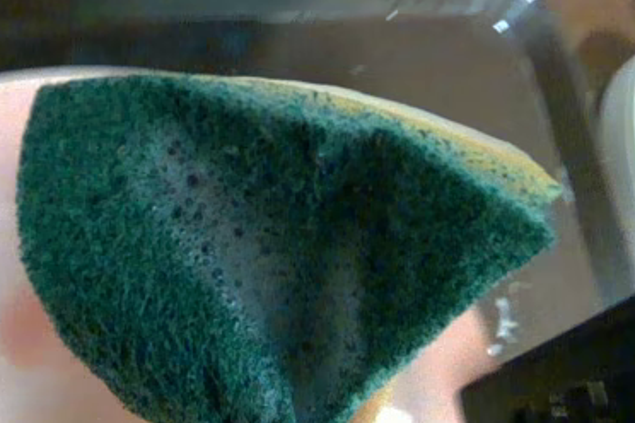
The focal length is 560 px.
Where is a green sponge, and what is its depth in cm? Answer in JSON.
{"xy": [272, 224], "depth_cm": 8.1}
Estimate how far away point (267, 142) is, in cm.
7.9
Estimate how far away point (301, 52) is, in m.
0.174
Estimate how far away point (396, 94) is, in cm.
19.9
